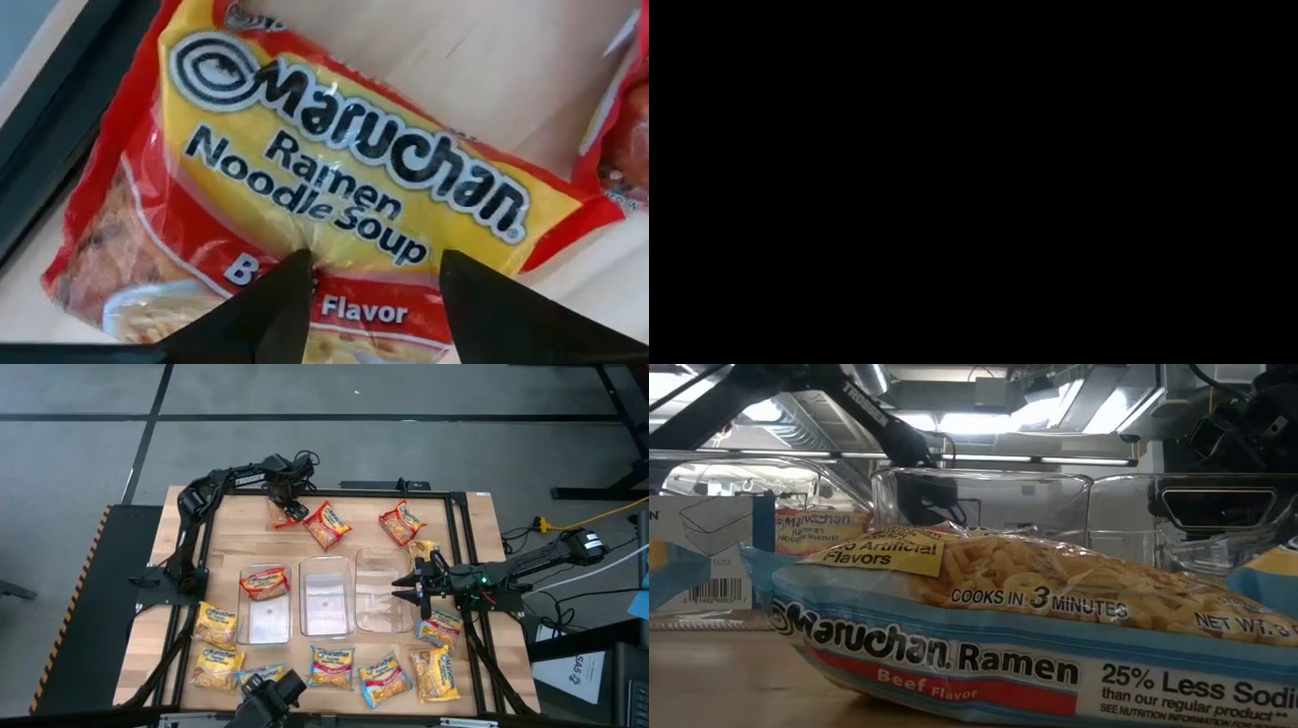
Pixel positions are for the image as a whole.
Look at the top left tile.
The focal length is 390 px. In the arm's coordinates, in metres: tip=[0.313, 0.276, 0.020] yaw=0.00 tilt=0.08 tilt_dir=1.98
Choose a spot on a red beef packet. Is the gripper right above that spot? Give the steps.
Red beef packet: at (311, 204)
Going straight down, the gripper lands at: (374, 264)
Offset right in the image ≈ -0.017 m
Offset up in the image ≈ 0.018 m
Image right, in the arm's axes = (cos(yaw), sin(yaw)) = (cos(0.00), sin(0.00)) = (1.000, 0.000)
Image up, in the arm's axes = (-sin(yaw), cos(yaw)) = (0.000, 1.000)
Move = offset right · image right + offset up · image up = -0.017 · (1.000, 0.000) + 0.018 · (0.000, 1.000) = (-0.017, 0.018) m
Goal = tip + move = (0.313, 0.276) + (-0.017, 0.018) = (0.296, 0.294) m
Length of the move = √((-0.017)² + 0.018²) = 0.025 m
Lined up (within 0.02 m)? 0.025 ≥ 0.02, so no
